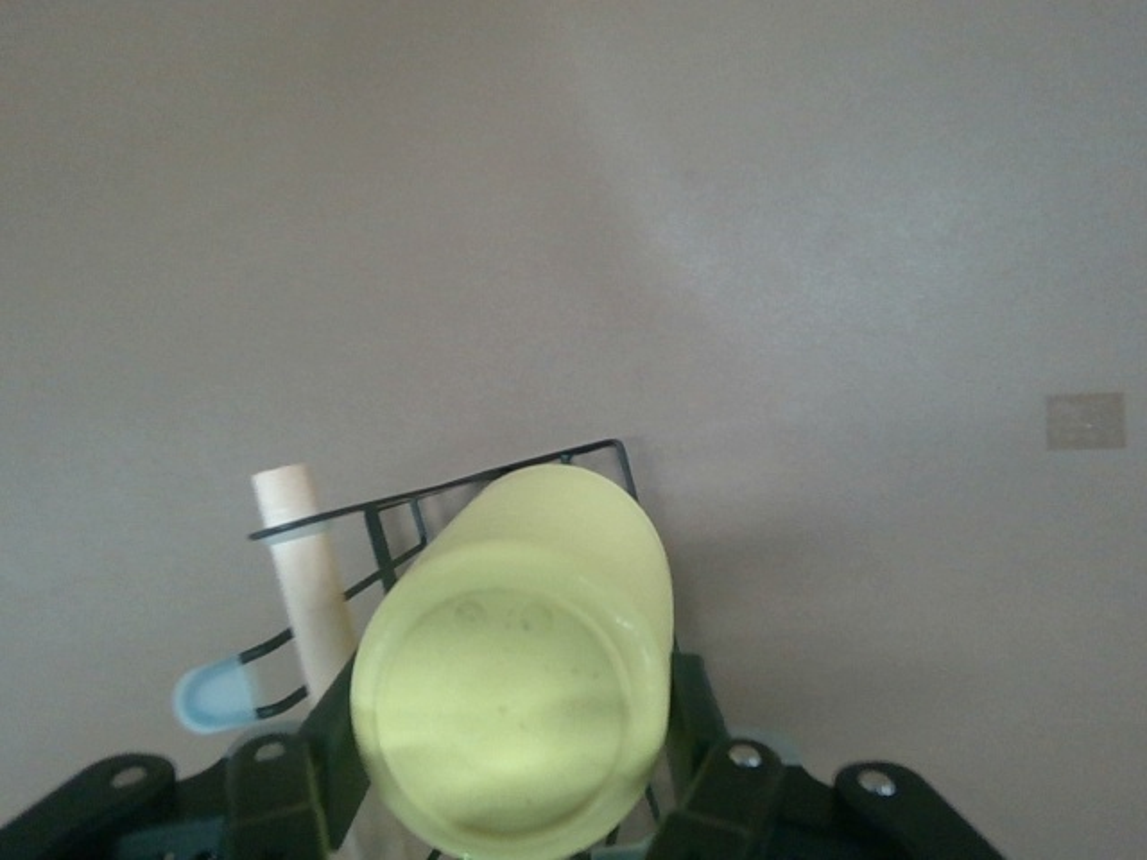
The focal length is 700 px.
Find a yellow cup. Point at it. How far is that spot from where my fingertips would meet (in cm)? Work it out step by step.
Where the fingertips would meet: at (532, 685), depth ≈ 16.4 cm
Yellow cup: at (511, 681), depth ≈ 12.0 cm
Forward = object depth − fingertip depth = 12.0 − 16.4 = -4.4 cm
Right of the fingertips ≈ -0.1 cm
Down from the fingertips ≈ -1.7 cm
Total distance = √(forward² + right² + down²) = √((-4.4)² + (-0.1)² + (-1.7)²) = 4.7 cm
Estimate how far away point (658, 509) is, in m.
0.33
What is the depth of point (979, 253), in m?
0.30
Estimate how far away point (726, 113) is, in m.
0.32
